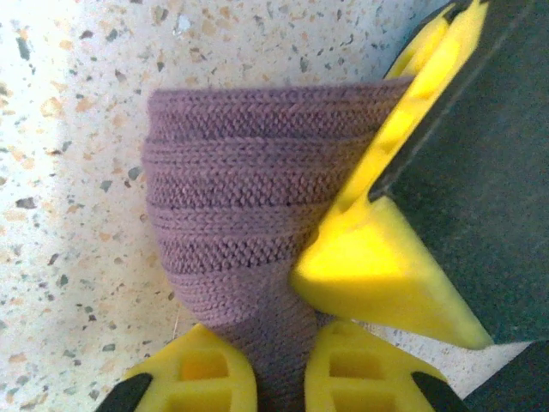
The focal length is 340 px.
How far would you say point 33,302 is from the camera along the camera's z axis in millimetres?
83

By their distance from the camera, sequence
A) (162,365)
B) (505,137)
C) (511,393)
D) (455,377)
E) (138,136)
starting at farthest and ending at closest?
(511,393) → (455,377) → (138,136) → (162,365) → (505,137)

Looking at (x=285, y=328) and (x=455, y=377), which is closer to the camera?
(x=285, y=328)

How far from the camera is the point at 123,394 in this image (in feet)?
0.185

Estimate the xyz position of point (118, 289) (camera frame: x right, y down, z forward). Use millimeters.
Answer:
(-44, 22, 94)

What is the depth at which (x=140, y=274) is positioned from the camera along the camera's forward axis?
0.096 meters

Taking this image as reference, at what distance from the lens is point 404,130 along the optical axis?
0.199 feet

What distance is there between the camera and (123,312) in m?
0.096

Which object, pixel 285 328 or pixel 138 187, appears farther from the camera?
pixel 138 187

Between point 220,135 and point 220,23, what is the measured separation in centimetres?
4.4

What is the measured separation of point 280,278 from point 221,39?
0.066m

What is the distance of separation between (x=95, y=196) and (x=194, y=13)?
0.173ft

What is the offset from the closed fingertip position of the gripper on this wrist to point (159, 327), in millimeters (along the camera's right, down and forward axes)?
(-37, 2, 10)

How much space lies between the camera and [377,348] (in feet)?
0.231

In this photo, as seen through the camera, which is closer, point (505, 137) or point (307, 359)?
point (505, 137)

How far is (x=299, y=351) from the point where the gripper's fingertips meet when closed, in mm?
25

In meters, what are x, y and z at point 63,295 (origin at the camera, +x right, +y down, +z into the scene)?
(-0.055, 0.022, 0.086)

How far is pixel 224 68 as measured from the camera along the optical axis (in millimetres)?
93

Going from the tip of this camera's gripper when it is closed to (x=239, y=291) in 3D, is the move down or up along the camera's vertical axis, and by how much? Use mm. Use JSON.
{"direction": "up", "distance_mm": 19}

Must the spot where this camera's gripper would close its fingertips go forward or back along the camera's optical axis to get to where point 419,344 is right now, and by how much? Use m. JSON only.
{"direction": "forward", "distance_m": 0.099}

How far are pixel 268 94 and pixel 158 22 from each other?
0.041 m

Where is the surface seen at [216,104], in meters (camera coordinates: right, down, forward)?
(-0.011, -0.020, 0.064)

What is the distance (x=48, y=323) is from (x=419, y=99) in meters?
0.102

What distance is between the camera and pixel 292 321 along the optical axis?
0.226ft

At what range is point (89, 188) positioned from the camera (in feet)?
0.273

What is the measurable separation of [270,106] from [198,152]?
0.054ft

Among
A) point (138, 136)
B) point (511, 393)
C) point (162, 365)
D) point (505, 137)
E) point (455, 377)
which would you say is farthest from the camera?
point (511, 393)
